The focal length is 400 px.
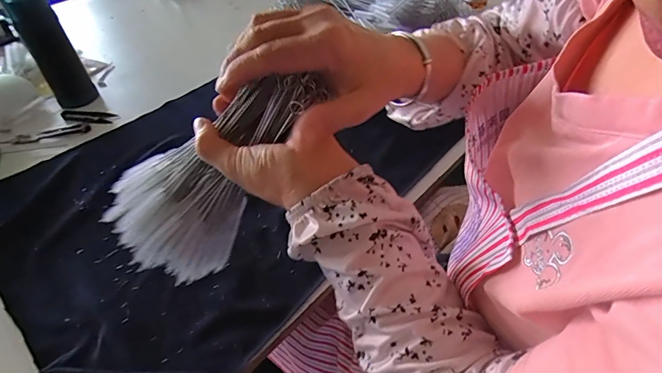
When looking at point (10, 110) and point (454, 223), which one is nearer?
point (454, 223)

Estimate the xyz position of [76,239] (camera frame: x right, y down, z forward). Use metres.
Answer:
(-0.318, 0.066, 0.495)

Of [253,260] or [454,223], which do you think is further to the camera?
[454,223]

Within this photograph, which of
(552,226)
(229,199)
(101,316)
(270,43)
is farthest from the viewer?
(101,316)

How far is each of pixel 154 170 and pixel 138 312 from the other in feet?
0.553

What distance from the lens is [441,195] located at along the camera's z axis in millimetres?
546

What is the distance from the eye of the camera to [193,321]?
40.3 cm

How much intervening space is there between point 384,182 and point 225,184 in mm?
126

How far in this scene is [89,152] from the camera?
62.4cm

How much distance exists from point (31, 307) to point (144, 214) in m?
0.221

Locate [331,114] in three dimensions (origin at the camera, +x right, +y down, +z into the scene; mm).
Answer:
(1, -45, 250)

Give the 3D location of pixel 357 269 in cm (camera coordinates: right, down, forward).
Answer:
(1.7, 5.2, 24.9)

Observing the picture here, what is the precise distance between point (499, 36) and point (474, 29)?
4.2cm

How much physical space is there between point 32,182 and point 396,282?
589 mm

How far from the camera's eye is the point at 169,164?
33.1 cm

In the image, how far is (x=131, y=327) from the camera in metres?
0.398

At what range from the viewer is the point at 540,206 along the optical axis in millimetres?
205

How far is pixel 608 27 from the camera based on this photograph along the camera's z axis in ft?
0.739

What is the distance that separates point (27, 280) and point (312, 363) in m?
0.338

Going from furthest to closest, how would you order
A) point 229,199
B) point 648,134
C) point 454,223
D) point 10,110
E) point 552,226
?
point 10,110 → point 454,223 → point 229,199 → point 552,226 → point 648,134

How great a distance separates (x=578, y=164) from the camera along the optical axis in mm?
193

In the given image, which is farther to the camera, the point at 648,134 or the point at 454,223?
the point at 454,223

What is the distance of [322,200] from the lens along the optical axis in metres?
0.253
